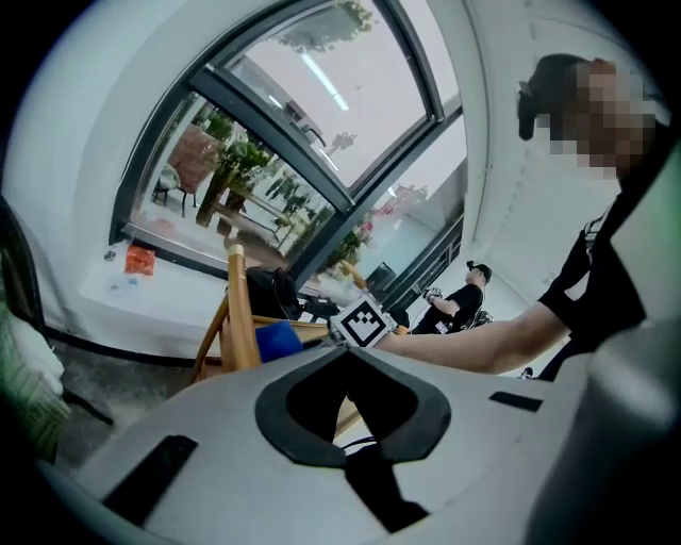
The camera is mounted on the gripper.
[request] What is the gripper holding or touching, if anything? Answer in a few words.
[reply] Nothing that can be seen
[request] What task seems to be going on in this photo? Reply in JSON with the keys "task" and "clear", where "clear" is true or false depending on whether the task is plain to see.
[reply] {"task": "a person in a black top is reaching an arm out in a room with large windows, but the exact job can't be made out", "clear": false}
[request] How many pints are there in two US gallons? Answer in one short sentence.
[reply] There are 16 pints in two US gallons.
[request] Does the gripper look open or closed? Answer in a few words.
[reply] It looks open
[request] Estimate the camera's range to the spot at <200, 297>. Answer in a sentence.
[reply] It's 20.1 inches away.
